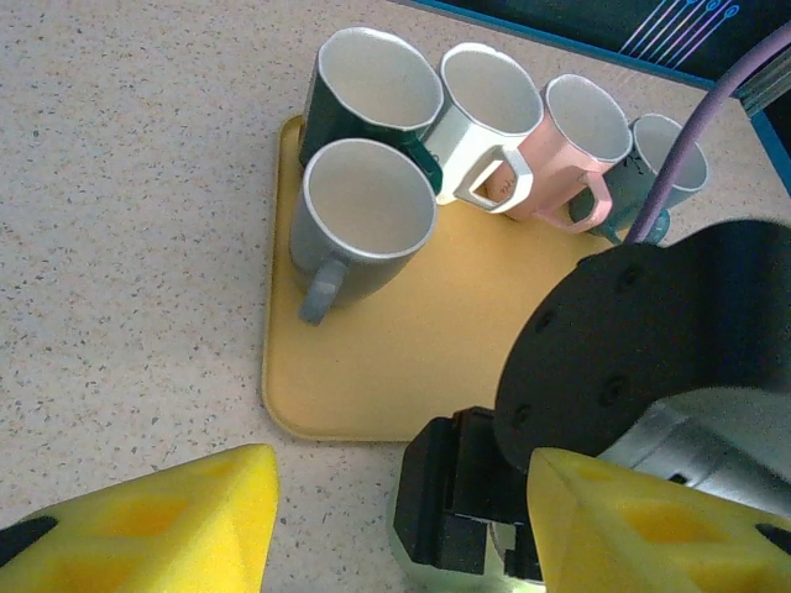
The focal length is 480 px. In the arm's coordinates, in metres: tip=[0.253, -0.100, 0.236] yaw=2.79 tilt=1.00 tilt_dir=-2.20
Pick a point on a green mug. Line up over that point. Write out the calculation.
Green mug: at (375, 87)
Spot straight below the gripper: (256, 516)
Offset right in the image ≈ 0.030 m
Offset up in the image ≈ 0.256 m
Image right, in the arm's axes = (cos(yaw), sin(yaw)) = (cos(2.79), sin(2.79)) = (-0.939, 0.344)
Image up, in the arm's axes = (-sin(yaw), cos(yaw)) = (-0.344, -0.939)
Move = offset right × image right + offset up × image up = 0.030 × (-0.939, 0.344) + 0.256 × (-0.344, -0.939) = (-0.116, -0.230) m
Goal = tip + move = (0.253, -0.100) + (-0.116, -0.230) = (0.137, -0.330) m
Distance to move = √((-0.116)² + (-0.230)²) = 0.258 m
Lined up before moving (within 0.02 m)? 0.258 ≥ 0.02, so no
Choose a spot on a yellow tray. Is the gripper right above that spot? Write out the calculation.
Yellow tray: at (415, 352)
Spot straight below the gripper: (256, 516)
Offset right in the image ≈ 0.101 m
Offset up in the image ≈ 0.115 m
Image right, in the arm's axes = (cos(yaw), sin(yaw)) = (cos(2.79), sin(2.79)) = (-0.939, 0.344)
Image up, in the arm's axes = (-sin(yaw), cos(yaw)) = (-0.344, -0.939)
Move = offset right × image right + offset up × image up = 0.101 × (-0.939, 0.344) + 0.115 × (-0.344, -0.939) = (-0.134, -0.073) m
Goal = tip + move = (0.253, -0.100) + (-0.134, -0.073) = (0.119, -0.173) m
Distance to move = √((-0.134)² + (-0.073)²) = 0.153 m
Lined up (within 0.02 m)? 0.153 ≥ 0.02, so no
